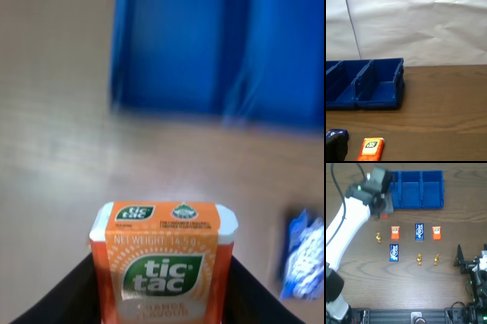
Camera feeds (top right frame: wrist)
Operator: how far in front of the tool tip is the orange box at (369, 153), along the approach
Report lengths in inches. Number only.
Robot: 4.3
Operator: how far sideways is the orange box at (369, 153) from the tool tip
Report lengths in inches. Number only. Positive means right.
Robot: -3.7
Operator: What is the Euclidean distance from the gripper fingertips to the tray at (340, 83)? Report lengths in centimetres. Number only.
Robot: 41.8
